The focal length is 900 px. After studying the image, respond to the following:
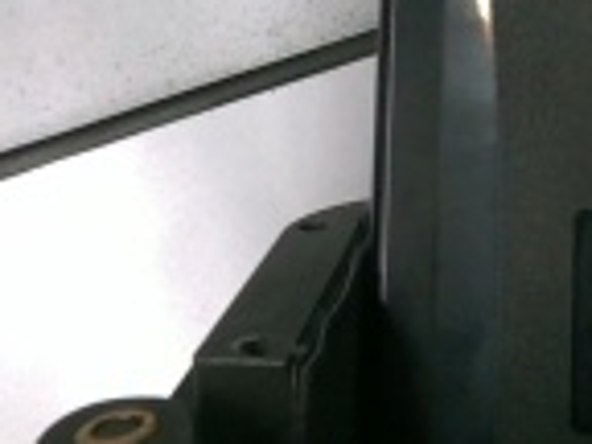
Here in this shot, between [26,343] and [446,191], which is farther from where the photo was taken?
[26,343]

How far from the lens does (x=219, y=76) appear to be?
0.12 meters

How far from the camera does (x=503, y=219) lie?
76mm

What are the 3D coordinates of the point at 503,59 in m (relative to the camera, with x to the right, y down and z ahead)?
(0.018, -0.014, 0.076)

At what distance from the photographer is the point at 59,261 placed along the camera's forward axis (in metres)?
0.12

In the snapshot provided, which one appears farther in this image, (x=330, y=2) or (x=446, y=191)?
(x=330, y=2)

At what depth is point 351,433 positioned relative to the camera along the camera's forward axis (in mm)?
77

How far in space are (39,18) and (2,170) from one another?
0.82 inches

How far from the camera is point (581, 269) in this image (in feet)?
0.24

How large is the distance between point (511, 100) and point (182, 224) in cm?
5.6

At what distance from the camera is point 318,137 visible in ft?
0.39

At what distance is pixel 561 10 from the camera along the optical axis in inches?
2.94

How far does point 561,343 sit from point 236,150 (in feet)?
0.19

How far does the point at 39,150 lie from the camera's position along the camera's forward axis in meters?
0.13

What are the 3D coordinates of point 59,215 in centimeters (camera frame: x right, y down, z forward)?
(-2.9, -0.1, 12.3)

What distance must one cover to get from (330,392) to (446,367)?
0.038ft

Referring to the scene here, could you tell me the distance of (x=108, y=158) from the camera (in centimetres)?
12.2

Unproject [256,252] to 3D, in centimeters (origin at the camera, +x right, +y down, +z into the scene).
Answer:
(-0.4, 0.4, 11.8)
